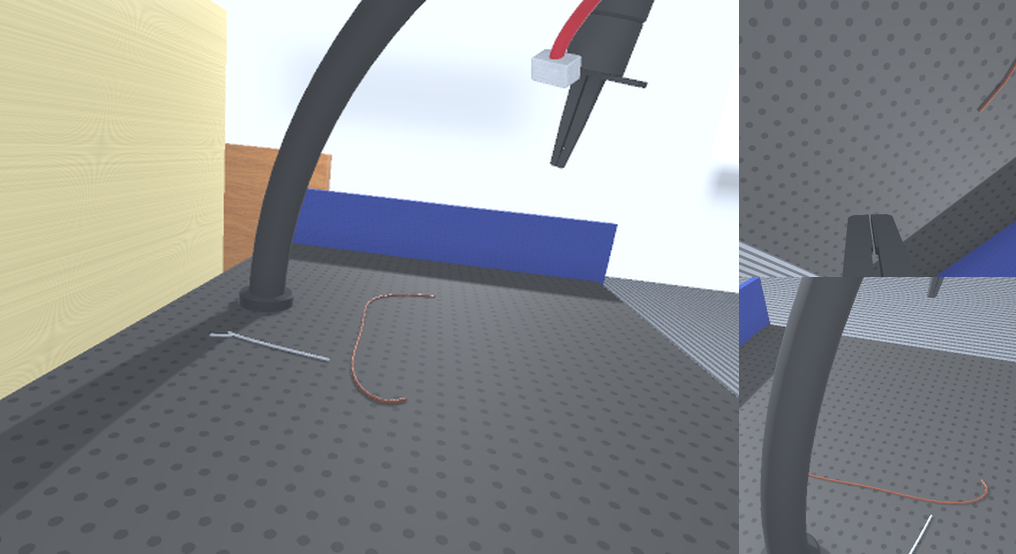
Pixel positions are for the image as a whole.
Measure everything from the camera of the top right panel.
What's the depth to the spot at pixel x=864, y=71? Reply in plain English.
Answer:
From the viewpoint of this photo, the spot at pixel x=864, y=71 is 380 mm away.
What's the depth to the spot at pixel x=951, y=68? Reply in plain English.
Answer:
From the viewpoint of this photo, the spot at pixel x=951, y=68 is 420 mm away.
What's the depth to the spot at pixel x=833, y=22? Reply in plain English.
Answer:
From the viewpoint of this photo, the spot at pixel x=833, y=22 is 337 mm away.
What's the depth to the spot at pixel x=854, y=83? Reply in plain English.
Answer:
From the viewpoint of this photo, the spot at pixel x=854, y=83 is 383 mm away.
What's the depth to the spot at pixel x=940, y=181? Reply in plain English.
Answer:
From the viewpoint of this photo, the spot at pixel x=940, y=181 is 531 mm away.
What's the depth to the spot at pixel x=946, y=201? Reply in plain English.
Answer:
From the viewpoint of this photo, the spot at pixel x=946, y=201 is 565 mm away.
